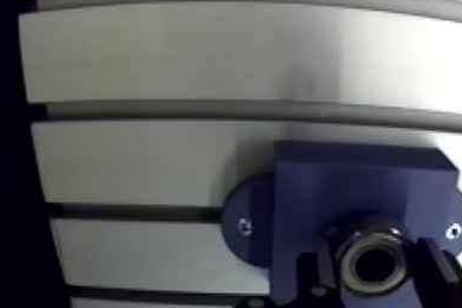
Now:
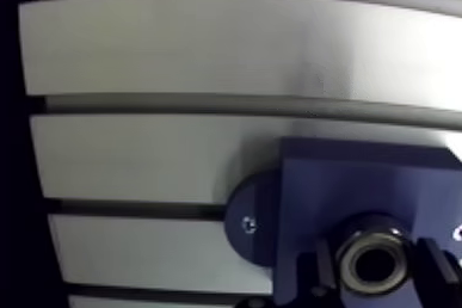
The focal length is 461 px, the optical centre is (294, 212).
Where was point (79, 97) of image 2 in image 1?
[78, 104]
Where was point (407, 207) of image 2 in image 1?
[399, 207]
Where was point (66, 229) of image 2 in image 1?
[67, 233]
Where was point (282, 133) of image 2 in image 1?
[276, 136]
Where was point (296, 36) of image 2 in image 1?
[288, 42]
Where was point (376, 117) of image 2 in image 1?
[368, 120]
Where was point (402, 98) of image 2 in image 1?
[393, 101]
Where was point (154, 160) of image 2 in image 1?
[152, 165]
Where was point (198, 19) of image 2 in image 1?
[193, 27]
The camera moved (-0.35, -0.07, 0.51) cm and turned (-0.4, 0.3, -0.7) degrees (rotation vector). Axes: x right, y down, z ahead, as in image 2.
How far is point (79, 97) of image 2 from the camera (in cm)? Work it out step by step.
In image 1: (78, 104)
Lens distortion: too large to triangulate
Depth by eye ≈ 18.1 cm
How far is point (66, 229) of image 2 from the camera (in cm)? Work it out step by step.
In image 1: (67, 233)
Lens distortion: too large to triangulate
Depth by eye ≈ 20.4 cm
